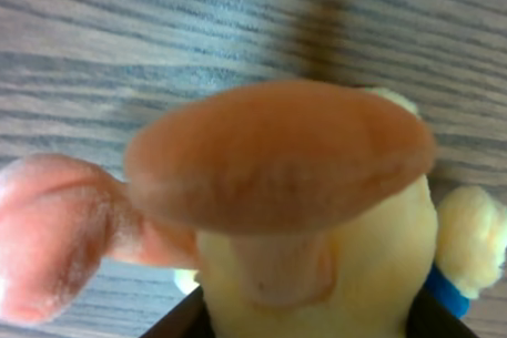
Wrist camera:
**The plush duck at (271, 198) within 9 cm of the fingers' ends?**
yes

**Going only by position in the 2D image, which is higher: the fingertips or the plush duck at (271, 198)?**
the plush duck at (271, 198)

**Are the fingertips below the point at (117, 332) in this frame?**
no

